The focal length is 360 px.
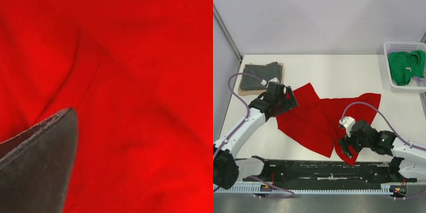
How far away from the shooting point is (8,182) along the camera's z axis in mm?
99

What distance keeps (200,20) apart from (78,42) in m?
0.089

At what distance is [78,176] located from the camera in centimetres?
28.8

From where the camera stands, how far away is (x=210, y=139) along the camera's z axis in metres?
0.289

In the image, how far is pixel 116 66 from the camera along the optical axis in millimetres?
262

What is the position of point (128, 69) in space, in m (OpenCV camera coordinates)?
(0.016, -0.027, 0.263)

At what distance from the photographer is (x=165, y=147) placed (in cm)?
28.8

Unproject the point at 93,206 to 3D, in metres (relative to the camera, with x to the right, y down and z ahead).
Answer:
(-0.008, 0.077, 0.298)

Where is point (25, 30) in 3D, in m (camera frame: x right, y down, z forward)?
(-0.051, -0.050, 0.248)

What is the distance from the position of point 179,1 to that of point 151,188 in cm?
15.0

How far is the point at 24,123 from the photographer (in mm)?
270

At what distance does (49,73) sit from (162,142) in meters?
0.100

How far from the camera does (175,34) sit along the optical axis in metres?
0.259

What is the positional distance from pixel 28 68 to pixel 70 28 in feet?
0.127

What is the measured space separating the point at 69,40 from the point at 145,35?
0.052 m

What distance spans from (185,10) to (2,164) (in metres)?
0.194

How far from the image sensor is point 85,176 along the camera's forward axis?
0.947 ft

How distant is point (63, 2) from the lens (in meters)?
0.244
